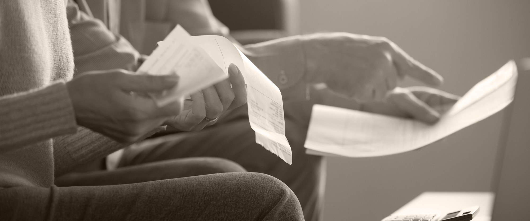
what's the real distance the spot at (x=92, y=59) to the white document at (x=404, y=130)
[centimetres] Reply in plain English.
Taking depth into account, the spot at (x=92, y=59) and the white document at (x=404, y=130) are 41.6 centimetres apart.
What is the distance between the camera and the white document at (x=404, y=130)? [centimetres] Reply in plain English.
The white document at (x=404, y=130) sits 87.0 centimetres from the camera.
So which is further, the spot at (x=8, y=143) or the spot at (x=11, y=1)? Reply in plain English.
Between the spot at (x=8, y=143) and the spot at (x=11, y=1), the greater distance from the camera belongs to the spot at (x=11, y=1).
